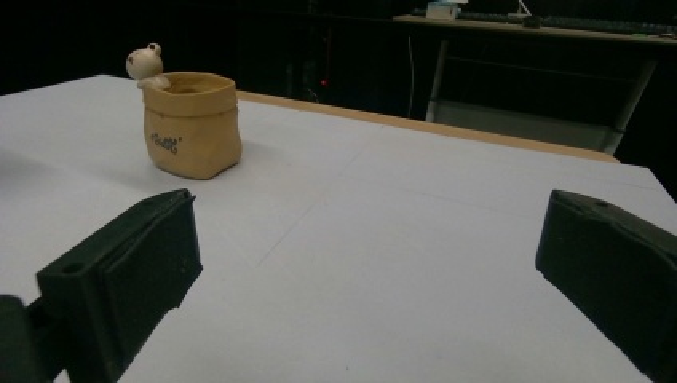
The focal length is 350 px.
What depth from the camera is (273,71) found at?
5.290 feet

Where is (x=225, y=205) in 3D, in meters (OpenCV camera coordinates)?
(-0.089, 0.011, 0.276)

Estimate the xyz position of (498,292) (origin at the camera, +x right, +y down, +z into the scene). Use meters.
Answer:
(0.099, 0.062, 0.211)

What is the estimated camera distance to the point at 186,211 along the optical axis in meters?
0.082

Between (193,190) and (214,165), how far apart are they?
0.096 ft

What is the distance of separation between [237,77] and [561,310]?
147.4 cm

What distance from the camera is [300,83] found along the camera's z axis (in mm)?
1993

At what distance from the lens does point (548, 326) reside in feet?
0.628

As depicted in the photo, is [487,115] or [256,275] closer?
[256,275]

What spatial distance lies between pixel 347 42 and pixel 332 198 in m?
1.745

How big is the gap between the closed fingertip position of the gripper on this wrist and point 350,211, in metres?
0.166

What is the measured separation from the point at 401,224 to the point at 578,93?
5.487ft

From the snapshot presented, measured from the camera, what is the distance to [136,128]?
402mm

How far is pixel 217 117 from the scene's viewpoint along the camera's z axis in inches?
11.39

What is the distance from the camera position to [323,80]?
2087 mm

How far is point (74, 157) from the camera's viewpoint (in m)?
0.332

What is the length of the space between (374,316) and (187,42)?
1.569m

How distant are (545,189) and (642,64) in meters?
1.571

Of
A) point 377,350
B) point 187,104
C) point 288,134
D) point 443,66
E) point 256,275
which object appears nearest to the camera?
point 377,350

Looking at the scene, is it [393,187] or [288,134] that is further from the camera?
[288,134]

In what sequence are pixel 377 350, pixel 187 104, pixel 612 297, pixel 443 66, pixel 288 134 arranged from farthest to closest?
pixel 443 66 > pixel 288 134 > pixel 187 104 > pixel 377 350 > pixel 612 297

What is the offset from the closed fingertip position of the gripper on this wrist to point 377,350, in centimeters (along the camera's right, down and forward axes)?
(1.1, 7.3, 6.1)

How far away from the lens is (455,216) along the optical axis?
28.0cm

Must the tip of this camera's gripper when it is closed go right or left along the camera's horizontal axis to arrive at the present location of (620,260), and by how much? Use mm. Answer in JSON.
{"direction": "right", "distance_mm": 47}

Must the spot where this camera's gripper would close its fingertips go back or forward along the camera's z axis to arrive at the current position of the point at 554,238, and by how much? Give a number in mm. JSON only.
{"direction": "back", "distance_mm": 28}

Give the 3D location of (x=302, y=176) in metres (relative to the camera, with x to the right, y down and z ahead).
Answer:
(-0.033, -0.014, 0.324)

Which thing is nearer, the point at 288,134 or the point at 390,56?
the point at 288,134
